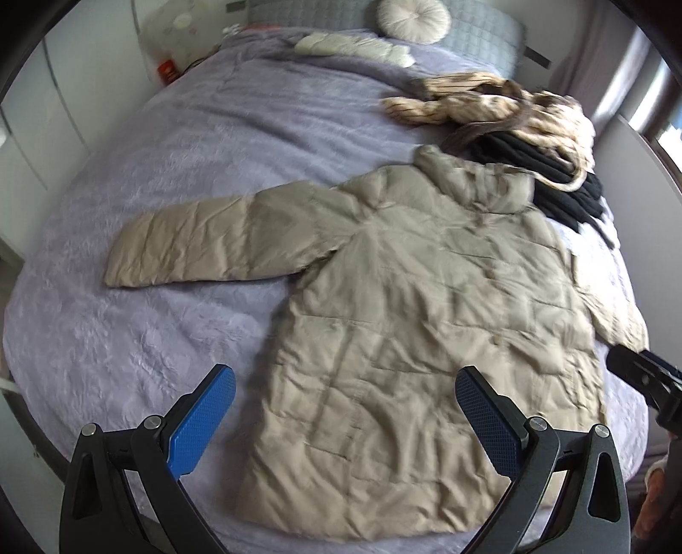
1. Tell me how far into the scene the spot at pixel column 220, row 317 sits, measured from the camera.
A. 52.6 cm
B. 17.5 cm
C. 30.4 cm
C
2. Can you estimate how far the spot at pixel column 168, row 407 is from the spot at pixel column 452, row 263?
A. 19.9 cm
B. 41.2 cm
B
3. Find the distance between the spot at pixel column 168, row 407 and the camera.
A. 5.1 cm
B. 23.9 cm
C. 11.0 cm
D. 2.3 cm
B
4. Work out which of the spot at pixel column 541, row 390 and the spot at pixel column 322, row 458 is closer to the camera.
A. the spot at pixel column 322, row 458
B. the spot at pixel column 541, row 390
A
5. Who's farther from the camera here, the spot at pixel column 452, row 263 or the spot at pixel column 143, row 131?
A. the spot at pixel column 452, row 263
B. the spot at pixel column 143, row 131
B
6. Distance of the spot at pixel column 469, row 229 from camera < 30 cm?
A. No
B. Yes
A
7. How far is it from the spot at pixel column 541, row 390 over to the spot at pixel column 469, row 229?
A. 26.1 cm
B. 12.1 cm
A
